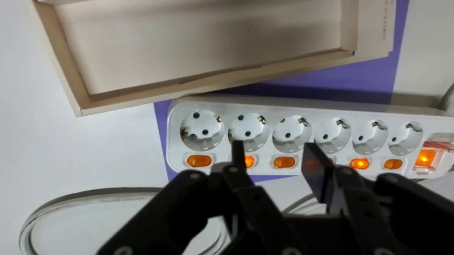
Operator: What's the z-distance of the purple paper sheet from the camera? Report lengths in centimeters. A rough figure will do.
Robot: The purple paper sheet sits about 28 cm away.
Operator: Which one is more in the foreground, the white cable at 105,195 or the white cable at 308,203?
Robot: The white cable at 105,195 is closer.
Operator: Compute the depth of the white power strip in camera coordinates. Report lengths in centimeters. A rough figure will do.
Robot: The camera is 28 cm from the white power strip.
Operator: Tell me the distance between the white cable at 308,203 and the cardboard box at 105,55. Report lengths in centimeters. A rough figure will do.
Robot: 28 cm or so.
